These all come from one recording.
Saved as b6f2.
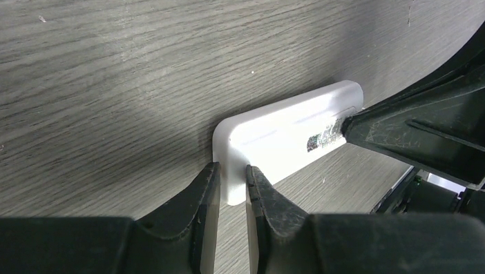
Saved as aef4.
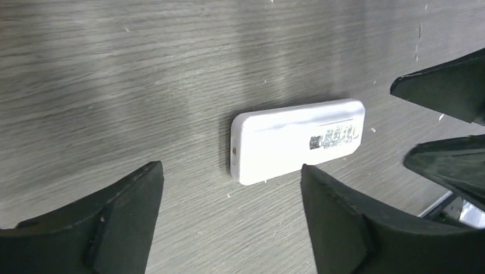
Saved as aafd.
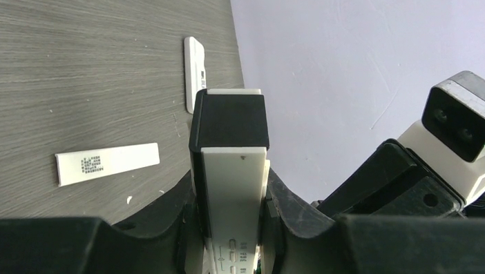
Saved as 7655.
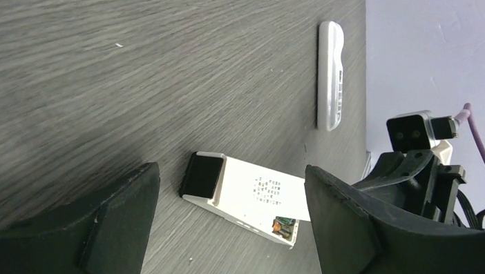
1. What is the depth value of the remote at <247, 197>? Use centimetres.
18.3 centimetres
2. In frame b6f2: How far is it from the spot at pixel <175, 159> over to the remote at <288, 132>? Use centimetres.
6.3 centimetres
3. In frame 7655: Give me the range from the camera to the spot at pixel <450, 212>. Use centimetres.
26.1 centimetres
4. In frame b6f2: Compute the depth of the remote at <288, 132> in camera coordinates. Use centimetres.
16.5 centimetres
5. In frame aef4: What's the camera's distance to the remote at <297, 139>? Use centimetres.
21.3 centimetres
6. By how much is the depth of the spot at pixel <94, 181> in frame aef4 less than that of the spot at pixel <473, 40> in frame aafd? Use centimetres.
51.0 centimetres
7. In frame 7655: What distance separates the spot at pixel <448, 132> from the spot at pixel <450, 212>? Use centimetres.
8.7 centimetres
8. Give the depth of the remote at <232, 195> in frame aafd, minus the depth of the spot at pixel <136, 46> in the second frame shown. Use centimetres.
-5.6 centimetres
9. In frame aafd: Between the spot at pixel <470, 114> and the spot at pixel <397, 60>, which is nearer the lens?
the spot at pixel <470, 114>
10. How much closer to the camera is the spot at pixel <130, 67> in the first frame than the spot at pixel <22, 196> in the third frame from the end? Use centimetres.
2.8 centimetres
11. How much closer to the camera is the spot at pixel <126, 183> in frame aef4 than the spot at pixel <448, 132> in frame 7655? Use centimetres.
19.1 centimetres
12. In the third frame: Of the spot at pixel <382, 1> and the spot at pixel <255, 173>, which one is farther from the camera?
the spot at pixel <382, 1>
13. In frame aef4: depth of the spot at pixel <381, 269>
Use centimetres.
7.0 centimetres
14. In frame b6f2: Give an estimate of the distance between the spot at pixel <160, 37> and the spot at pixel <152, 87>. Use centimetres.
2.1 centimetres
